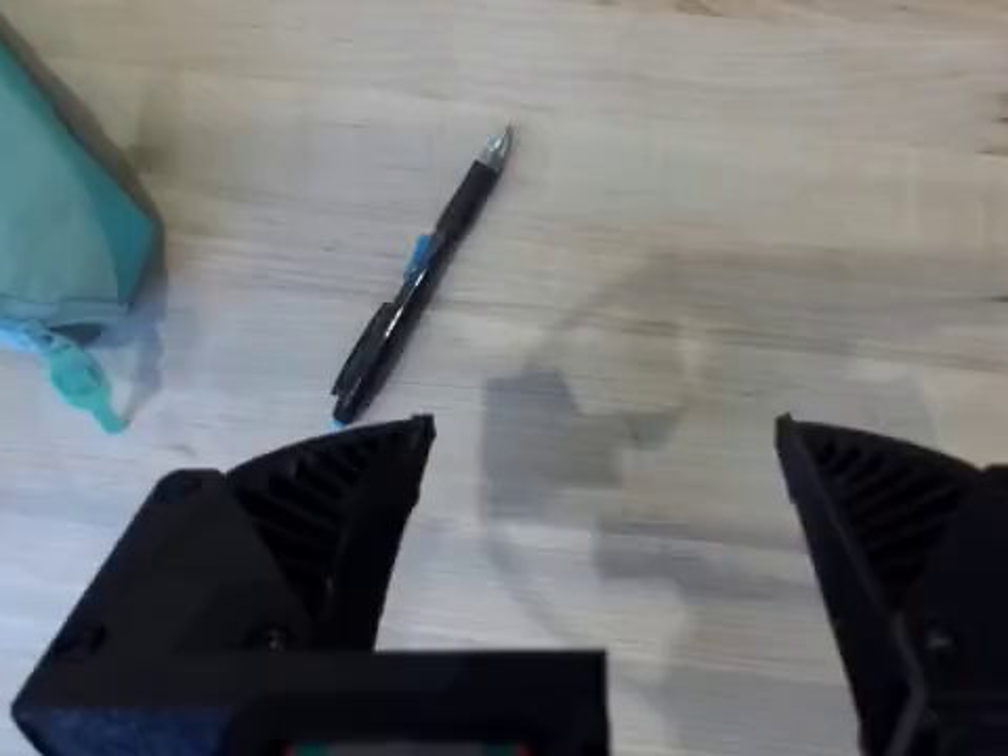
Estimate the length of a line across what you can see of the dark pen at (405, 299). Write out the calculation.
True size ≈ 14.3 cm
Opposite edges: (336, 421), (500, 135)
Apparent size = √((500 - 336)² + (421 - 135)²) = 330 px
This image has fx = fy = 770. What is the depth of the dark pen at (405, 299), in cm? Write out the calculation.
Depth = focal length × true size / apparent size = 770 × 14.3 / 330 = 33.4 cm
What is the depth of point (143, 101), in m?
0.336
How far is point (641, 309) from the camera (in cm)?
33.4
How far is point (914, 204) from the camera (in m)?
0.327
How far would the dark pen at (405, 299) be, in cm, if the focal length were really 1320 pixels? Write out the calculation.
Depth = focal length × true size / apparent size = 1320 × 14.3 / 330 = 57.2 cm
